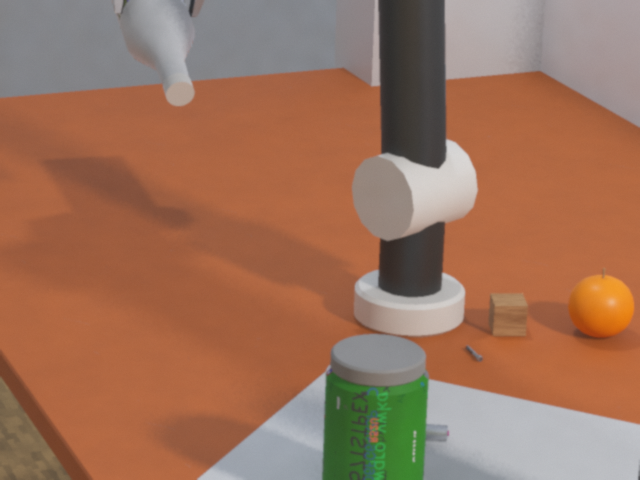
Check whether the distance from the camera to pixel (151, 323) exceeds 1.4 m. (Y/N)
Y.

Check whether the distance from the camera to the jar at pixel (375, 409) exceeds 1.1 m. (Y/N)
Y.

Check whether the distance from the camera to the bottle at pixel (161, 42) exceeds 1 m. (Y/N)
Y.

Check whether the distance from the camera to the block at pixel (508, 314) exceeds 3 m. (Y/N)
N.

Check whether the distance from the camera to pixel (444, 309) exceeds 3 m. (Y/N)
N.

